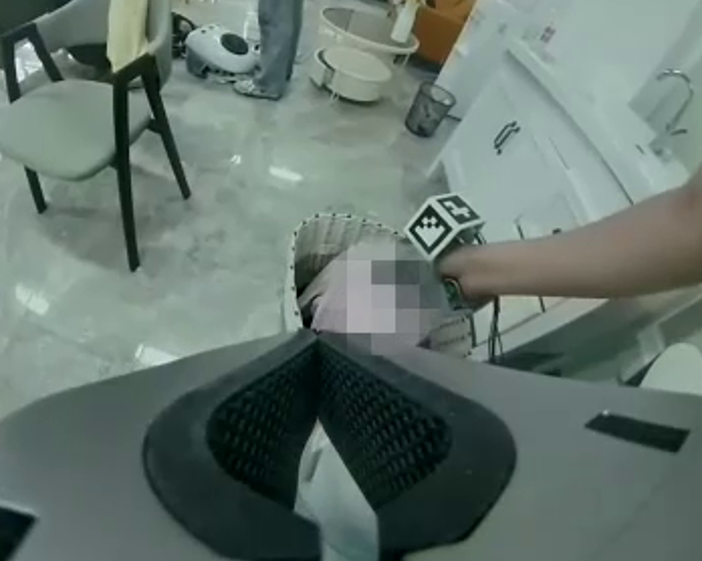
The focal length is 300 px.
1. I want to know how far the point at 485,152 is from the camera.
Approximately 1118 mm
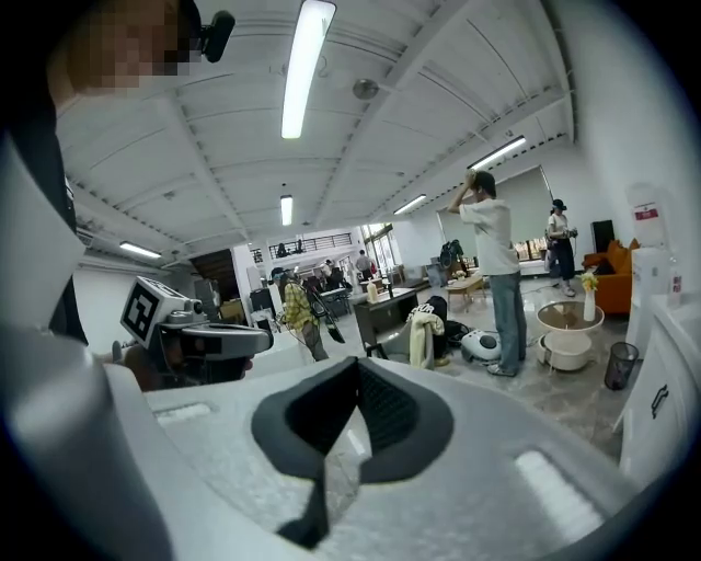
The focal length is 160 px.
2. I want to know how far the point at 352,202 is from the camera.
Approximately 4168 mm
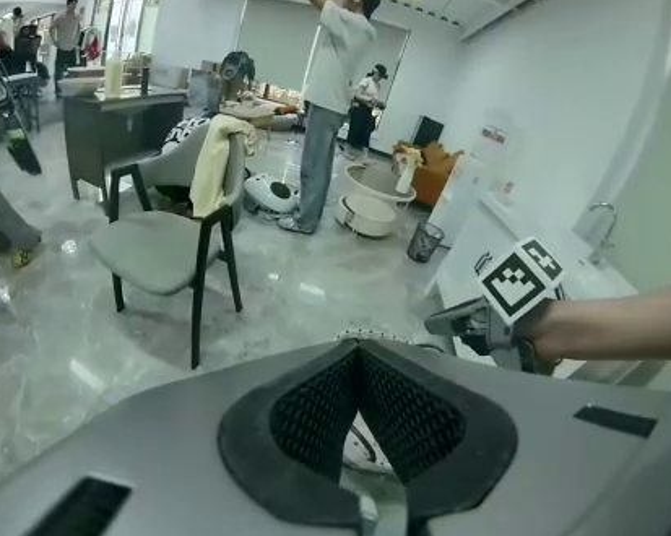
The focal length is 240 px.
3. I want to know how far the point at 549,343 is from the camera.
Approximately 226 mm
